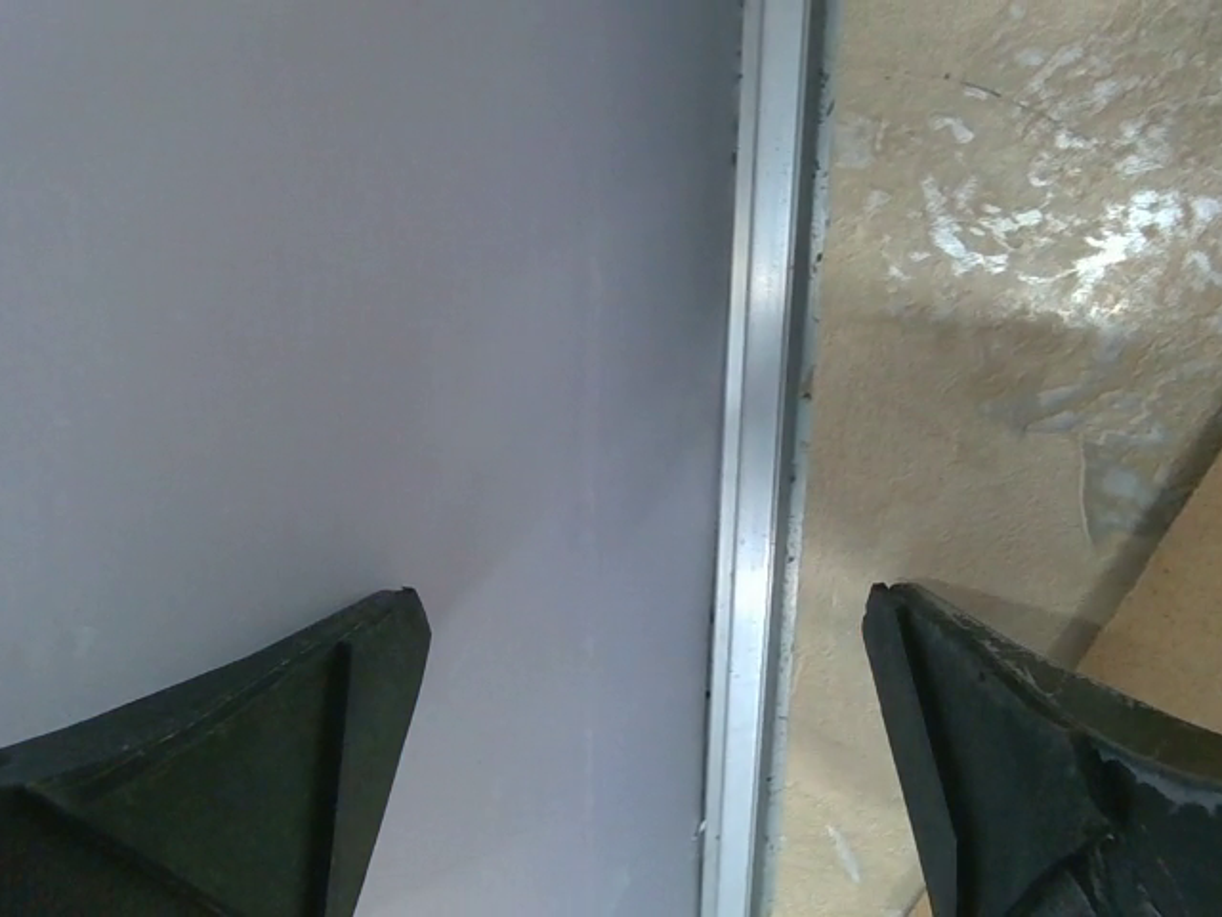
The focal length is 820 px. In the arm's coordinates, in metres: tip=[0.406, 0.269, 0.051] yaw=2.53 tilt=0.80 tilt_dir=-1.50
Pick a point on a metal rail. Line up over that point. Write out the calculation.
Metal rail: at (758, 383)
Where the gripper would land: (741, 553)
Gap right in the image ≈ 0.004 m
Gap up in the image ≈ 0.036 m
Image right, in the arm's axes = (cos(yaw), sin(yaw)) = (cos(2.53), sin(2.53)) = (-0.819, 0.574)
Image up, in the arm's axes = (-sin(yaw), cos(yaw)) = (-0.574, -0.819)
Move = gap right × image right + gap up × image up = 0.004 × (-0.819, 0.574) + 0.036 × (-0.574, -0.819) = (-0.024, -0.027) m
New position = tip + move = (0.406, 0.269) + (-0.024, -0.027) = (0.382, 0.242) m
Distance to move = √((-0.024)² + (-0.027)²) = 0.036 m
Lined up before moving (within 0.02 m)? 0.036 ≥ 0.02, so no
